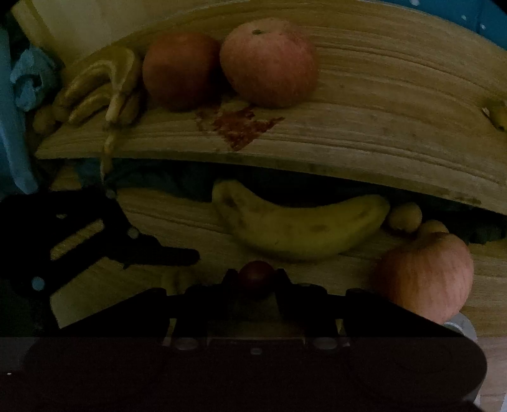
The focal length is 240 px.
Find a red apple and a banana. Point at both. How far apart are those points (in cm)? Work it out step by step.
Red apple: at (268, 59), depth: about 11.4 cm
Banana: at (293, 234), depth: about 15.2 cm
Offset across the image: about 10.2 cm
Depth offset = 15.2 - 11.4 = 3.8 cm
Distance = sqrt(offset across the image^2 + depth offset^2) = sqrt(10.2^2 + 3.8^2) = 10.9 cm
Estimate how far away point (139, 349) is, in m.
0.050
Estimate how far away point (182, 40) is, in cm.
13.1
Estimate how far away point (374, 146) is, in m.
0.125
